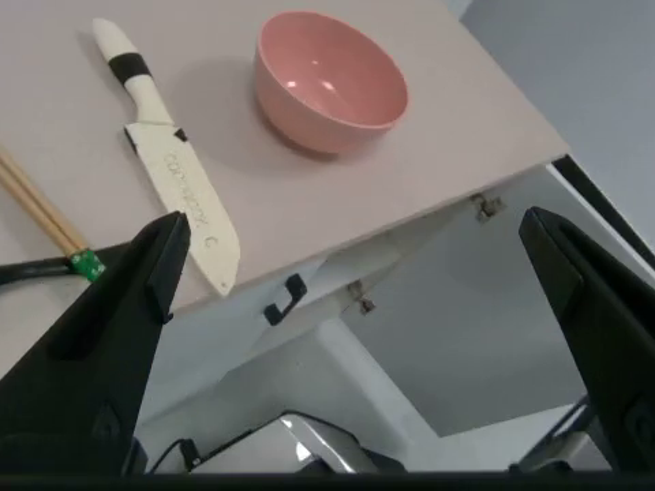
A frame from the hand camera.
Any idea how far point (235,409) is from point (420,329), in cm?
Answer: 45.5 centimeters
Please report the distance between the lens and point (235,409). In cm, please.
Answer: 100.7 centimeters
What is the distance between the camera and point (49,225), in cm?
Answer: 28.0 centimeters
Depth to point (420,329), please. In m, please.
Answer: 0.972 meters
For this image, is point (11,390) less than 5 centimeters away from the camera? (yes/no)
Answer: no
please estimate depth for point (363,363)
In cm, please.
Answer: 121.1 centimeters
